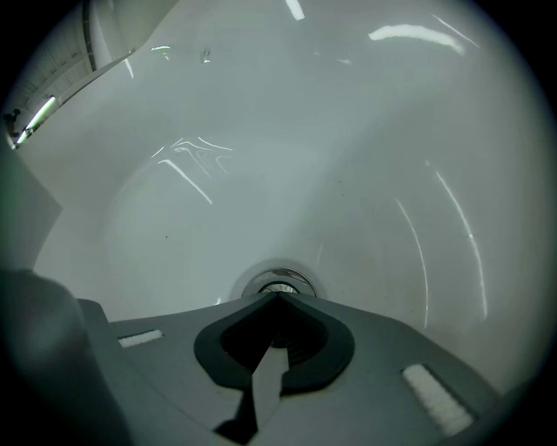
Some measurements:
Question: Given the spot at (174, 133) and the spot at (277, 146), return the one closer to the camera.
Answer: The spot at (277, 146)

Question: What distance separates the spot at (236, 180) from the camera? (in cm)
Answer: About 19.1 centimetres

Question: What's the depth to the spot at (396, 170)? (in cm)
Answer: About 14.2 centimetres

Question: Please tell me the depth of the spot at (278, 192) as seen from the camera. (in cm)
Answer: About 18.0 centimetres

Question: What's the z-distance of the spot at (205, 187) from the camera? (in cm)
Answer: About 20.3 centimetres

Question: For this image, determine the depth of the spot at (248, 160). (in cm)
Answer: About 18.8 centimetres

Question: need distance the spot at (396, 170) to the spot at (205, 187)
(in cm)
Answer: About 29.8 centimetres

